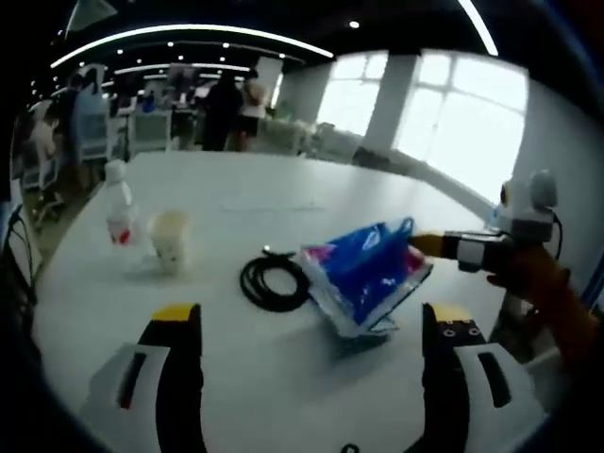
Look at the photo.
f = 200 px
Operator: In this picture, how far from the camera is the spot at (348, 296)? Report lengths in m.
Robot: approximately 0.16 meters
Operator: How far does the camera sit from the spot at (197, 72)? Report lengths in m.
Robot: approximately 2.05 meters
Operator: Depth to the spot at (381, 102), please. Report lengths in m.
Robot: approximately 2.62 meters
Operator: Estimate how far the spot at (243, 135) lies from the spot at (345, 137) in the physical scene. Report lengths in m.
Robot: approximately 1.42 meters
